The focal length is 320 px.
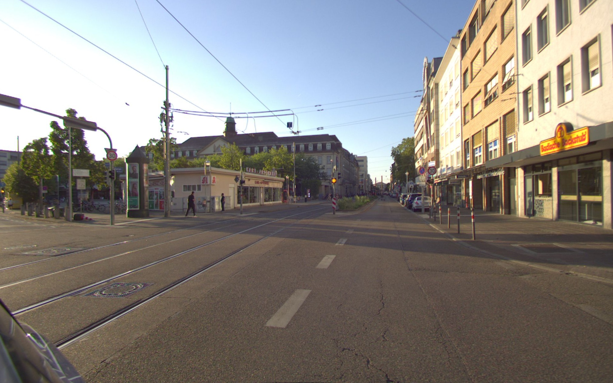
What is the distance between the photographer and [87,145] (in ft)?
85.3

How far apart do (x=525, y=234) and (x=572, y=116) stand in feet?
18.2

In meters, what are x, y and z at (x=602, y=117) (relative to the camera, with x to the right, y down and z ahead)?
(10.37, -2.43, 10.97)

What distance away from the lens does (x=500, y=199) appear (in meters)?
21.0

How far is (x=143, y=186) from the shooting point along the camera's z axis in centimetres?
2402

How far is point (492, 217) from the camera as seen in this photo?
2049 centimetres

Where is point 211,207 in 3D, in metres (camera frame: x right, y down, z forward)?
(-8.32, 1.51, 29.47)

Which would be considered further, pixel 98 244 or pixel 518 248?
pixel 98 244

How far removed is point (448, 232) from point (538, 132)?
758 centimetres

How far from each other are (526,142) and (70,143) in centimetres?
2897

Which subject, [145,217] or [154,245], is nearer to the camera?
[154,245]

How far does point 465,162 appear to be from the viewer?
30.4m

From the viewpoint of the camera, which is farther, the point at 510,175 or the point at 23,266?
the point at 510,175

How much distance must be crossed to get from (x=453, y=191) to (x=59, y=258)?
3967cm

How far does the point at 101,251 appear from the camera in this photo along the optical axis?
8987 millimetres

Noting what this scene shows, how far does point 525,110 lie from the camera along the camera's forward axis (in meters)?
17.2

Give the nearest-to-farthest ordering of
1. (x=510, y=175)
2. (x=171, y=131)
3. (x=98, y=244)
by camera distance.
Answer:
(x=98, y=244) → (x=510, y=175) → (x=171, y=131)

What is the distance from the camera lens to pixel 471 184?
99.1 feet

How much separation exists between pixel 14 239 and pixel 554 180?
969 inches

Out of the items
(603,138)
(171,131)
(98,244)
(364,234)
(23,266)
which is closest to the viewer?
(23,266)

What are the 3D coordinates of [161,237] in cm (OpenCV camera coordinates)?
(-542, 176, 1229)

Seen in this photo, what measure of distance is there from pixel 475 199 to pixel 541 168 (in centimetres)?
1199

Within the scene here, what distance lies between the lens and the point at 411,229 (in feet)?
49.8
